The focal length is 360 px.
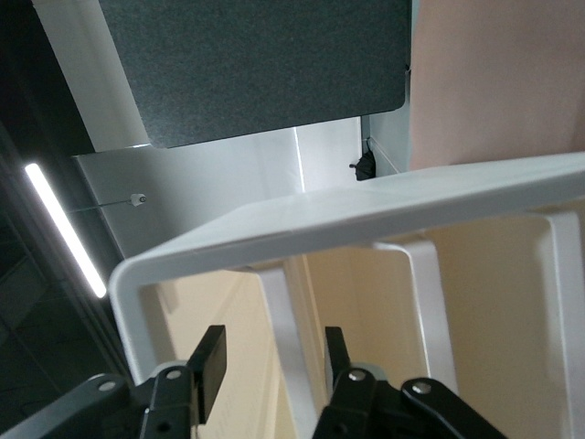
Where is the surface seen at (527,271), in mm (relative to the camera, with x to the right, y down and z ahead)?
(122, 25, 184)

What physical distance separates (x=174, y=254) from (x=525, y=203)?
0.506 ft

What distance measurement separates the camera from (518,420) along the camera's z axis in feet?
0.706

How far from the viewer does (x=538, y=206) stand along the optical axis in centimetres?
15.2

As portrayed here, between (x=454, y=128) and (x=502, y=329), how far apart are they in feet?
1.030

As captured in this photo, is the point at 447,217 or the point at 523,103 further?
the point at 523,103

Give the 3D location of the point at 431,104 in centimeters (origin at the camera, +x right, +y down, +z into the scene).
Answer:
(19.5, -16.9, 50.3)

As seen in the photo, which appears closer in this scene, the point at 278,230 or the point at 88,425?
the point at 88,425

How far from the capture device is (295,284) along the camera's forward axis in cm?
16.7

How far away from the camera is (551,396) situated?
189 mm

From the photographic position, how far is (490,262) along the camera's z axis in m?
0.197

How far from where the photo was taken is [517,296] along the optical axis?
7.68 inches

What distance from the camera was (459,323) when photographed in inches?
8.00

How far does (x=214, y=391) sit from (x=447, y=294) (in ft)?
0.423

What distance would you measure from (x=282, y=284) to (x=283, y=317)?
0.016m

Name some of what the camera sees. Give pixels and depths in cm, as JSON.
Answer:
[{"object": "white strip", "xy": [288, 329], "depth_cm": 16.4}]

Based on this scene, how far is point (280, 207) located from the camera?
0.301 metres

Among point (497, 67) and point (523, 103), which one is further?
point (497, 67)
